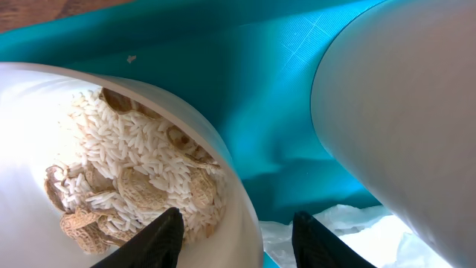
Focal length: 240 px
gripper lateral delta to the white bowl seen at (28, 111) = 8.7 centimeters to the left
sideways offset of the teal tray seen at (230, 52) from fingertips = 0.2 centimeters to the left
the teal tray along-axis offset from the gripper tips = 3.1 centimeters
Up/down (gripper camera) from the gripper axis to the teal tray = Up
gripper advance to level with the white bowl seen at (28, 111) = 2.3 centimeters
